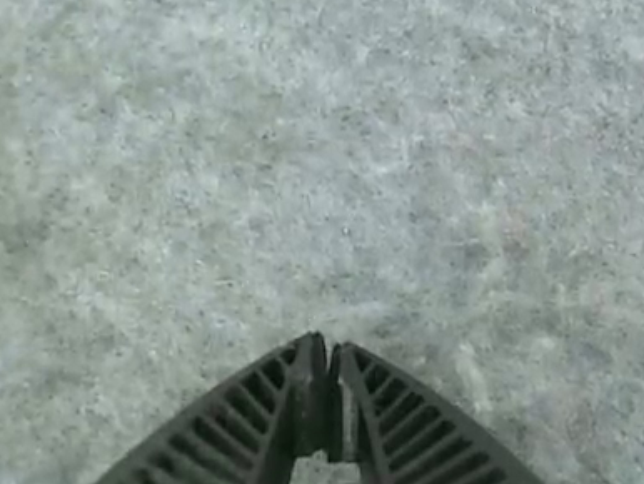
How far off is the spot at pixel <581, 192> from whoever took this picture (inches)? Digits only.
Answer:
8.0
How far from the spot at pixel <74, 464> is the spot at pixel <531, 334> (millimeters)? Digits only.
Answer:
108
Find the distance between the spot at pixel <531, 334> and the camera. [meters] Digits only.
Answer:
0.186
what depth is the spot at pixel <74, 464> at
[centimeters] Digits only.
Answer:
15.9
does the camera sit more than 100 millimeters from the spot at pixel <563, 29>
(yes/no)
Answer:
Yes
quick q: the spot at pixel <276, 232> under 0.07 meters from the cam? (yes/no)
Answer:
No
